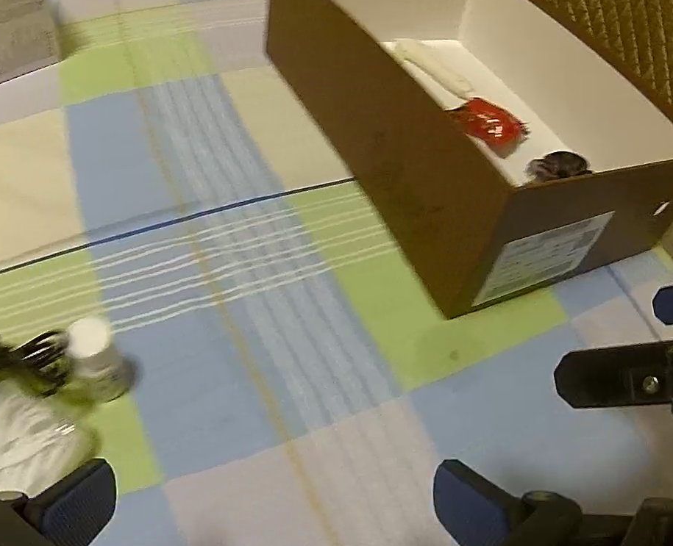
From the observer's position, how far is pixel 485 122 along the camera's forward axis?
0.475 m

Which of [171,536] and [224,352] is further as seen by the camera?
[224,352]

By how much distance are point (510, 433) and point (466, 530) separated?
21.7 cm

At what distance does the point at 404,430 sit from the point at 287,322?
3.76 inches

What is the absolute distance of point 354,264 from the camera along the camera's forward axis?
1.220 ft

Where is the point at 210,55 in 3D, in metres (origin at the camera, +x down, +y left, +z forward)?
(-0.221, 0.120, 0.510)

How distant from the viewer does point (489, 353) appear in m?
0.344

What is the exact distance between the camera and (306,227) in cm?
38.6

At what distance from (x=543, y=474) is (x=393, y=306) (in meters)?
0.143

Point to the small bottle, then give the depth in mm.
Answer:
(95, 356), 247 mm

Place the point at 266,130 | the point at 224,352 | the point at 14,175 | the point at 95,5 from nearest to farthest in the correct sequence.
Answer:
the point at 224,352 < the point at 14,175 < the point at 266,130 < the point at 95,5

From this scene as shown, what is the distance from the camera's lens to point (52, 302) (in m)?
0.313

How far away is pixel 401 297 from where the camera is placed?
1.183 ft

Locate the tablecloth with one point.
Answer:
[213, 174]

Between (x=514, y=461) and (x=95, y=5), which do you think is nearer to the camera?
(x=514, y=461)

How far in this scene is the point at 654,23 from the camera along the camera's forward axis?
730mm

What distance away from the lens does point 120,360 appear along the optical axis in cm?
29.7

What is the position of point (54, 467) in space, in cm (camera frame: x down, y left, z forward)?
(9.3, 13.8, 23.1)

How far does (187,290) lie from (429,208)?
15.9 centimetres
